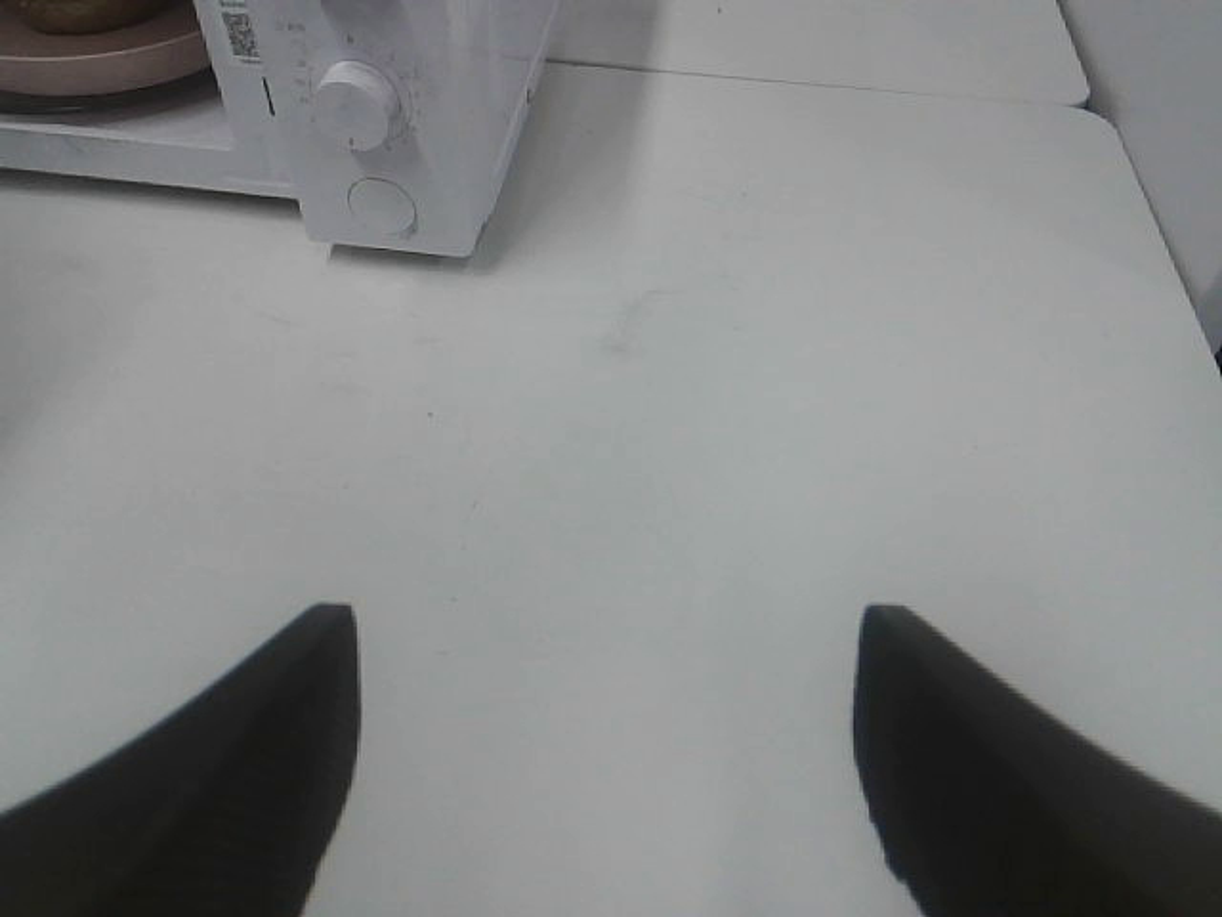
The physical width of the round button at (x=380, y=203) comes out to 3.7 cm.
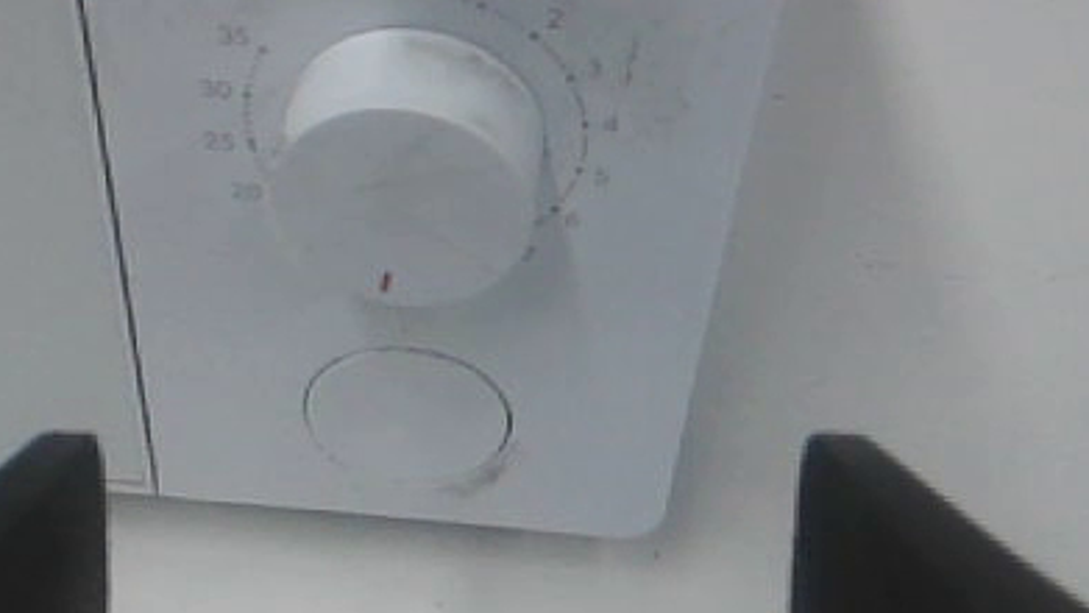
The physical width of the timer knob at (x=405, y=157) comes out to 3.4 cm.
